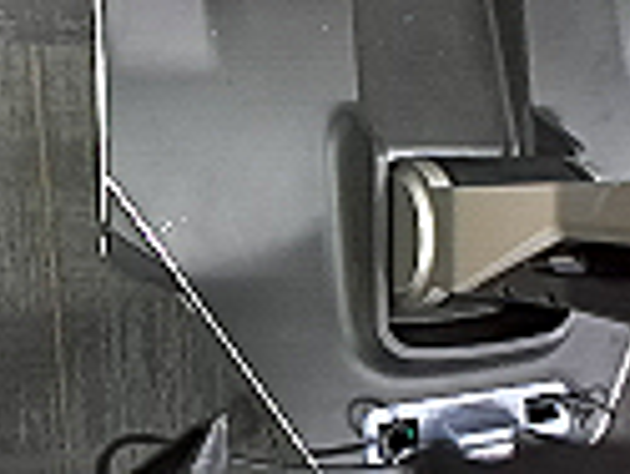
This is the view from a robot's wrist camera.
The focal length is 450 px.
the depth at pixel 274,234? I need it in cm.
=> 39.3 centimeters
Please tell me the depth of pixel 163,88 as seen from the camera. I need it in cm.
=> 37.0 centimeters
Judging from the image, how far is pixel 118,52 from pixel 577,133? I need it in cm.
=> 46.1 centimeters
